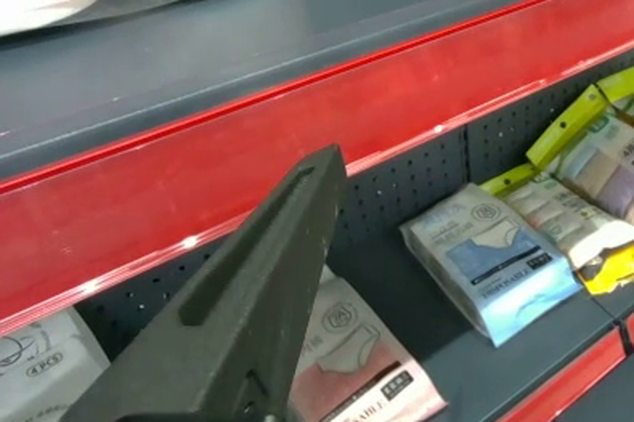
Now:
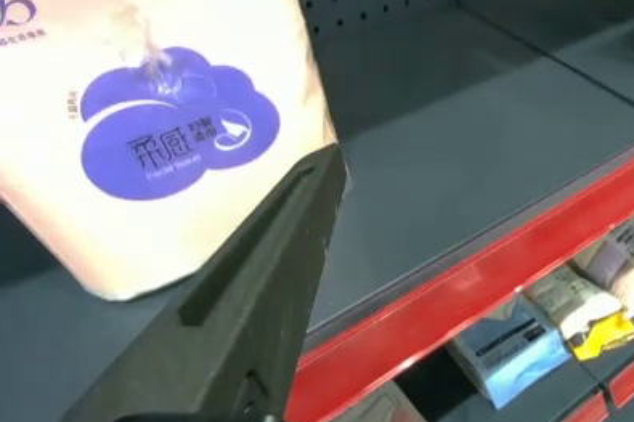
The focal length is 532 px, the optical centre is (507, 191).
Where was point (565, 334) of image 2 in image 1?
[575, 263]
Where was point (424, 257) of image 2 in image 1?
[388, 17]
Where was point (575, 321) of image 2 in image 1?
[586, 249]
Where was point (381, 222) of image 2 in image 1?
out of view
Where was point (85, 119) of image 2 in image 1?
out of view
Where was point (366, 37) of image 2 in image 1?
out of view
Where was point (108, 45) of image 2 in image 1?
out of view
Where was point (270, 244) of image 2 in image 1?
on the gripper
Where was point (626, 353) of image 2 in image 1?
out of view
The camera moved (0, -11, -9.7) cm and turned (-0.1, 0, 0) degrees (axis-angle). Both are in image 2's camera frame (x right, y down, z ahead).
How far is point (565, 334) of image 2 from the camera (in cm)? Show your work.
Match in image 1: (575, 263)
Lens distortion: small
Without the rotation = (575, 263) rotated by (0.1, 0, 0) degrees = (575, 262)
Disparity in y = 262 - 334 = -72 px
Pixels from centre = 262 - 191 = 71 px
Depth = (focal length * move down - pixels from centre * move ahead) / disparity = (532 * (-11) - 71 * (-9.7)) / (-72) = (-5852 - (-688.7)) / (-72) = -5163.3 / (-72) = 71.7 cm
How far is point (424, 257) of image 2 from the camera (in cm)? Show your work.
Match in image 1: (388, 17)
Lens distortion: small
Without the rotation = (388, 17) rotated by (0.1, 0, 0) degrees = (388, 16)
Disparity in y = 16 - 257 = -241 px
Pixels from centre = 16 - 191 = -175 px
Depth = (focal length * move down - pixels from centre * move ahead) / disparity = (532 * (-11) - (-175) * (-9.7)) / (-241) = (-5852 - 1697.5) / (-241) = -7549.5 / (-241) = 31.3 cm
